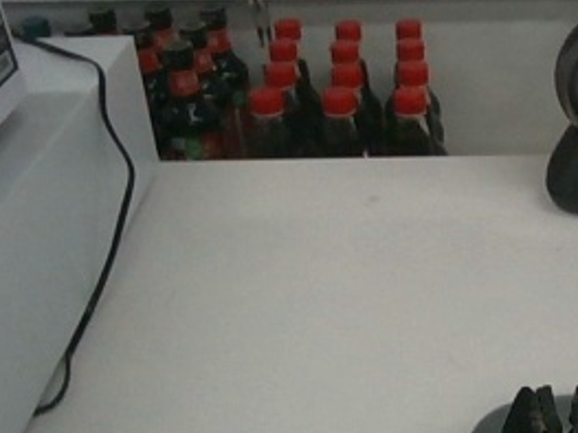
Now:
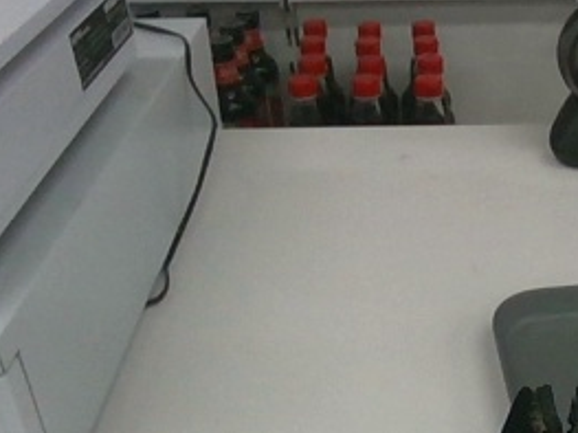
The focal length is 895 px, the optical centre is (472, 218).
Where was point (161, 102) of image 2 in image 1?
[62, 147]
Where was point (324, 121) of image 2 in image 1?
[287, 147]
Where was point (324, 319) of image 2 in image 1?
out of view
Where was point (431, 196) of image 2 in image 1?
[403, 254]
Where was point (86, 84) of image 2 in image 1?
out of view
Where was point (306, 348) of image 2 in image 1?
out of view
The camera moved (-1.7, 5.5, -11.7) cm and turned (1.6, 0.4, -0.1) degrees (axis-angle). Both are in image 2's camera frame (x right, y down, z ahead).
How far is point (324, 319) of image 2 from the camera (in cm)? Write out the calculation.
Match in image 1: out of view, so can't triangulate
Estimated depth ~ 54.1 cm
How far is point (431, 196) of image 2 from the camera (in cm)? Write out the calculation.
Match in image 1: (403, 254)
Lens distortion: small
With the camera's turn undone = (403, 254) rotated by (-1.6, -0.4, 0.1) degrees = (397, 279)
Disparity in y = 279 - 196 = 83 px
Pixels from centre = 279 - 218 = 61 px
Depth = (focal length * move down - pixels from centre * move ahead) / disparity = (895 * 5.5 - 61 * (-11.7)) / 83 = (4922.5 - (-713.7)) / 83 = 5636.2 / 83 = 67.9 cm
